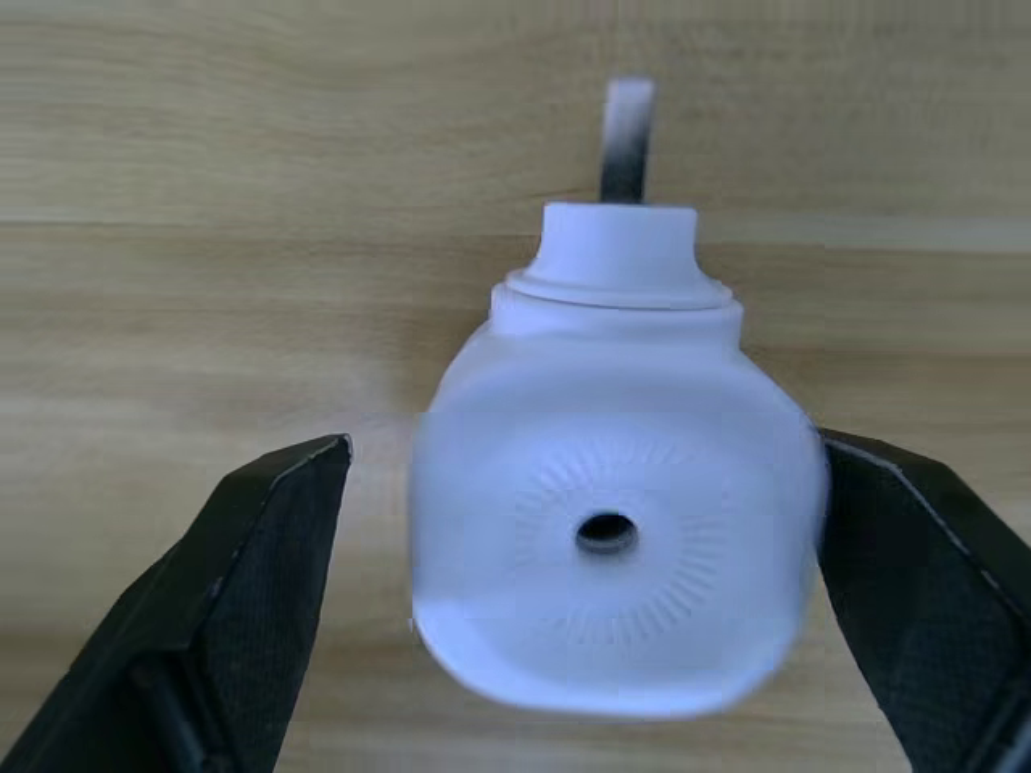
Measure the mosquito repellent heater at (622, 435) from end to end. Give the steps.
Physical size ≈ 6.8 cm
Opposite edges: (596, 714), (644, 206)
Size in pixels = √((644 - 596)² + (714 - 206)²) = 510 px
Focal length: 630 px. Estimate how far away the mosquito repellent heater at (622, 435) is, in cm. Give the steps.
Depth = focal length · physical size / size in pixels = 630 · 6.8 / 510 = 8.4 cm
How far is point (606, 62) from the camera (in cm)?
9.5
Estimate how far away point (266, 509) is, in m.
0.071
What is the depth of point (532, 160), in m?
0.101
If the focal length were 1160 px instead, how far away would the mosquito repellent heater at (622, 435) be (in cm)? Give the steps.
Depth = focal length · physical size / size in pixels = 1160 · 6.8 / 510 = 15.5 cm
